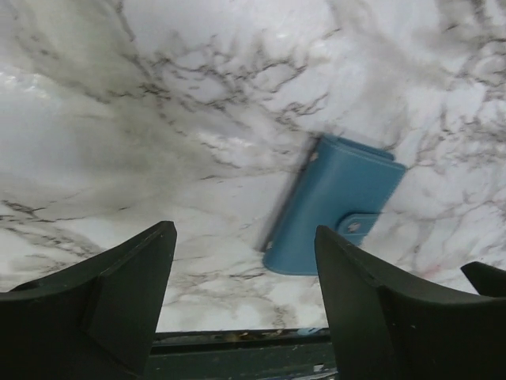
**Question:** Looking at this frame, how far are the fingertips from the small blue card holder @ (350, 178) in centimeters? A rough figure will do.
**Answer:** Roughly 9 centimeters.

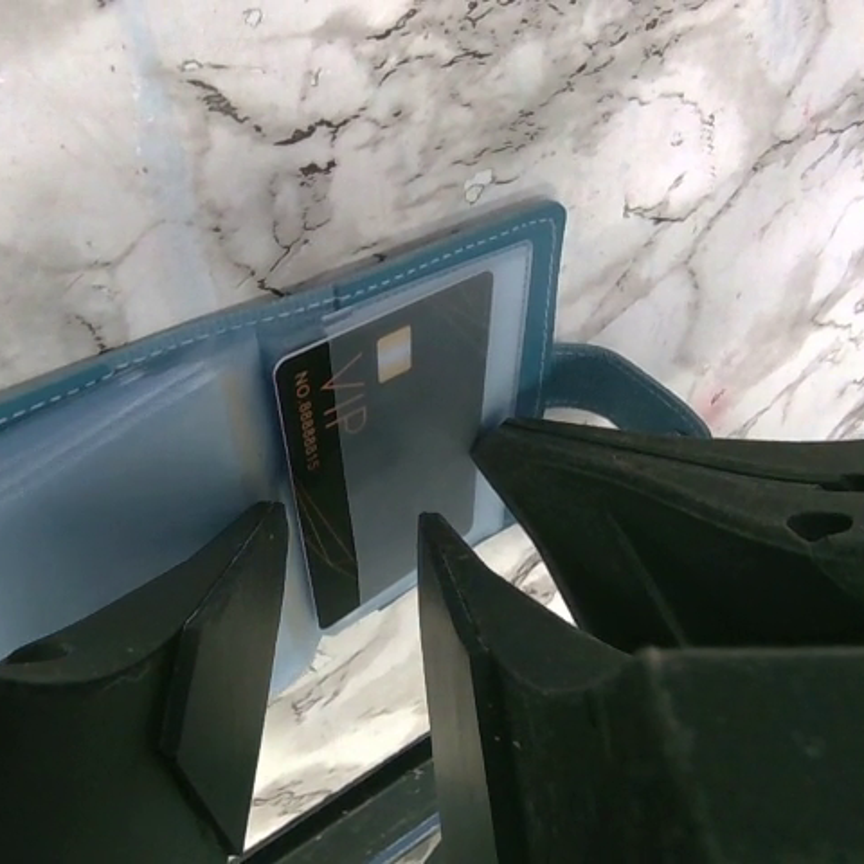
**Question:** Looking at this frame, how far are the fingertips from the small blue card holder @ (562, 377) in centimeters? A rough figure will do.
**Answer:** Roughly 8 centimeters.

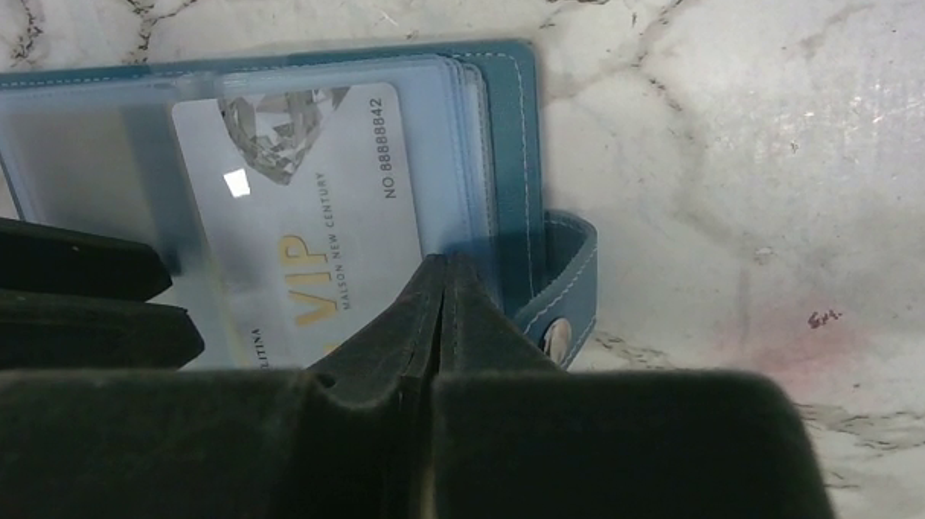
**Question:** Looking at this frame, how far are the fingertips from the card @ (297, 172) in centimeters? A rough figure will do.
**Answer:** Roughly 4 centimeters.

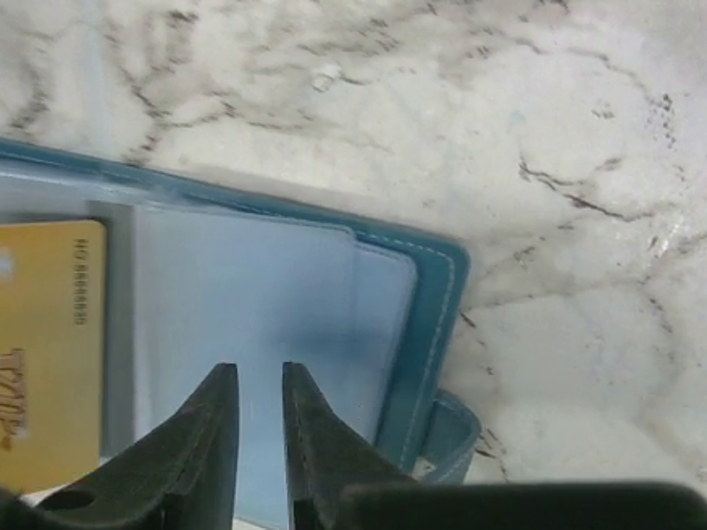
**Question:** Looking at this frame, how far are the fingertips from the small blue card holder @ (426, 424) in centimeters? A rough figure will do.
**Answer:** Roughly 5 centimeters.

